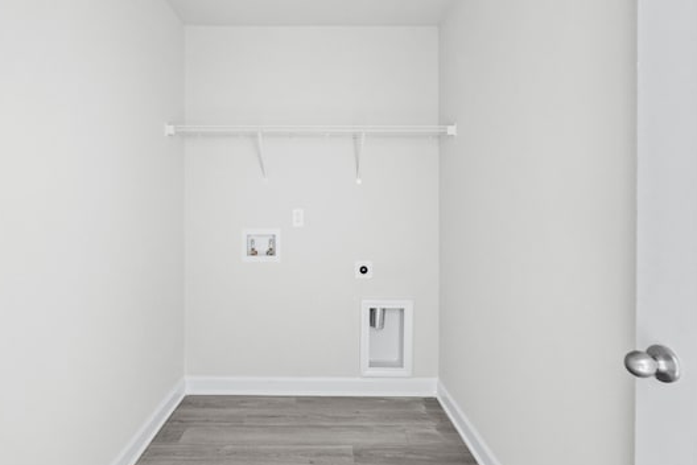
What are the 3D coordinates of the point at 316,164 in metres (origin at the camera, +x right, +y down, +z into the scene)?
(-0.22, -0.45, 3.13)

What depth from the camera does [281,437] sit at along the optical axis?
2.57 meters

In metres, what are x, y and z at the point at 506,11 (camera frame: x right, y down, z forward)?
(0.66, -0.93, 2.02)

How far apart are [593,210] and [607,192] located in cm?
8

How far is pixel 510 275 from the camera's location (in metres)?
2.03

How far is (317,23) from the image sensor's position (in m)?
3.06

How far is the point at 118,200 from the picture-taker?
81.9 inches

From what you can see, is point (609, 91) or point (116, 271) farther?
point (116, 271)

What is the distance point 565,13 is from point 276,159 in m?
1.96

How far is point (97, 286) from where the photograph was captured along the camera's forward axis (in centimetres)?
190

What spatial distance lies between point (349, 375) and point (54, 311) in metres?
2.02

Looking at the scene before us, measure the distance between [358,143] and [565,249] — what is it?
1.79m

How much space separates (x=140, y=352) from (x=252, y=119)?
159 cm

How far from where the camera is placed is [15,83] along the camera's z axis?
1.35 m

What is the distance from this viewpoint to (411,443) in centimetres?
258

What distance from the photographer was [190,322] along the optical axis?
3146mm

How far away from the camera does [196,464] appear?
2.30 metres

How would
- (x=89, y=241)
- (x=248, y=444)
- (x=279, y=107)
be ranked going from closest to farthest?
(x=89, y=241) → (x=248, y=444) → (x=279, y=107)

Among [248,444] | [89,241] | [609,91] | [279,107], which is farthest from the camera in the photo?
[279,107]

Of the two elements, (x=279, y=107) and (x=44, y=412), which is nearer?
(x=44, y=412)

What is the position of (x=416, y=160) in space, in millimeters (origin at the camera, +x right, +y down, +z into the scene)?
(443, -475, 3172)

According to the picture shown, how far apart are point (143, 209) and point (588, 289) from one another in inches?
78.5

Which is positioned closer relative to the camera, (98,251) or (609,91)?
(609,91)
